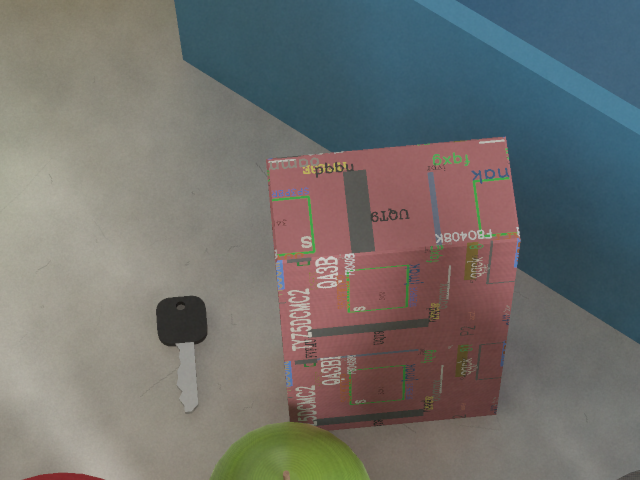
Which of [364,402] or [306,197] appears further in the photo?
[364,402]

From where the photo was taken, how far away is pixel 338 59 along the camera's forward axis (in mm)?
952

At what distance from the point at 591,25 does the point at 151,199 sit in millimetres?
211

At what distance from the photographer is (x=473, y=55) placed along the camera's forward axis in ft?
2.871

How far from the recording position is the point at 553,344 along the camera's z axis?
0.994 m

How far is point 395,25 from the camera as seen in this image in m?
0.895

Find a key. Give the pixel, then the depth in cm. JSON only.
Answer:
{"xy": [184, 338], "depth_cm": 99.5}

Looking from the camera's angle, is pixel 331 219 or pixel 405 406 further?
pixel 405 406

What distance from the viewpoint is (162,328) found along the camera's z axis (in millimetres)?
997

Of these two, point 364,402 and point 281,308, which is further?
point 364,402

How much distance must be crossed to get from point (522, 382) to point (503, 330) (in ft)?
0.313

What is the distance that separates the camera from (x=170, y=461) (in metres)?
0.976

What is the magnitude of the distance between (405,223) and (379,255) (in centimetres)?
1.5

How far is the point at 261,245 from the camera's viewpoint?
1016 mm

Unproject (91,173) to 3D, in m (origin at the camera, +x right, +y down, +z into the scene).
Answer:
(-0.100, -0.029, 1.032)

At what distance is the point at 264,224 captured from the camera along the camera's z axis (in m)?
1.020

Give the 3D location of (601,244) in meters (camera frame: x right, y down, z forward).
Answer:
(0.112, 0.002, 0.938)

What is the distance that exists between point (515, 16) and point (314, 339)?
0.774ft
